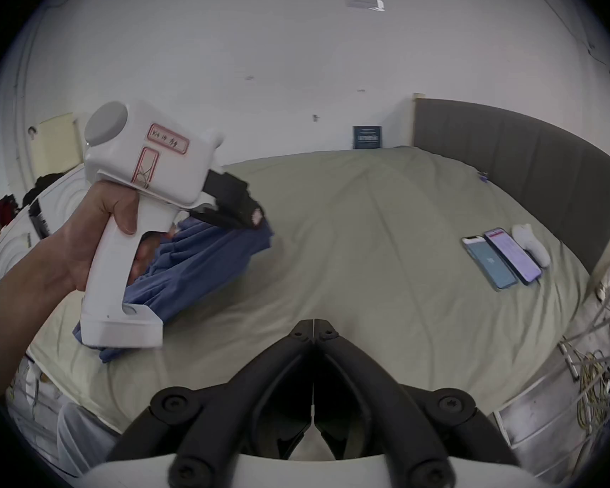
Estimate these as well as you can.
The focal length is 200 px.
Input: Work out how much farther the surface at (255, 304) lies from the camera than the surface at (189, 367) does.
Output: 8.0 centimeters
Input: How far into the scene is the surface at (197, 359), counting from the camera?
Output: 22.1 centimeters
Input: the depth at the surface at (339, 100)?
Output: 92.2 centimeters
Input: Depth estimate for the surface at (165, 186), please.
Output: 13.3 centimeters
Input: dist the surface at (255, 304) to the surface at (339, 100)?
Output: 112.1 centimeters
Input: What's the camera depth reading for the surface at (369, 175)?
Output: 61.7 centimeters
Input: What depth does the camera see the surface at (451, 289) at?
Output: 26.4 centimeters
Input: how far away is the surface at (197, 359) from the surface at (189, 367)
Output: 1.7 centimeters
